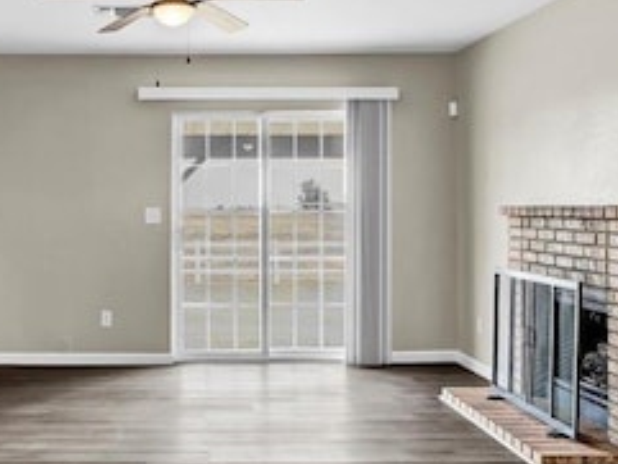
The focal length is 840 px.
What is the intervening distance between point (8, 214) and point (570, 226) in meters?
4.07

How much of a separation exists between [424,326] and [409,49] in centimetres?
220

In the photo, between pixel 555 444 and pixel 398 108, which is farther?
pixel 398 108

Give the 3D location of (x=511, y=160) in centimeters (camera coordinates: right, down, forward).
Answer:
(133, -50, 602)

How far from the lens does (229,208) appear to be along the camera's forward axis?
22.3ft

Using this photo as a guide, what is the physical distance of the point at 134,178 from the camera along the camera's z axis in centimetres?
654

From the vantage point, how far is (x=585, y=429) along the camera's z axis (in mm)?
4686

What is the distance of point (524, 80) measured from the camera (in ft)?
18.9

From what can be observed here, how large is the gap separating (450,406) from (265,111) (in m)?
2.74

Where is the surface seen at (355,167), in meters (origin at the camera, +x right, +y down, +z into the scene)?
(0.33, -0.51, 6.78)

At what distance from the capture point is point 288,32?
582 cm

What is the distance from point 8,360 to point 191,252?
169cm

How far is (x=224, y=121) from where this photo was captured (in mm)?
6749

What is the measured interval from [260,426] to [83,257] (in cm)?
239

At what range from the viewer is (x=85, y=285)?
6.50 m

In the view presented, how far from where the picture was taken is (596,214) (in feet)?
14.8

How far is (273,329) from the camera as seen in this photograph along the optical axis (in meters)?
6.92

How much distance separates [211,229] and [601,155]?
307 cm

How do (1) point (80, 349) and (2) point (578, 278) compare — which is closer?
(2) point (578, 278)

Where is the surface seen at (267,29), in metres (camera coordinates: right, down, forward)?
(-0.30, -1.38, 5.70)

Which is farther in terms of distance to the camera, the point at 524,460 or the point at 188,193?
the point at 188,193
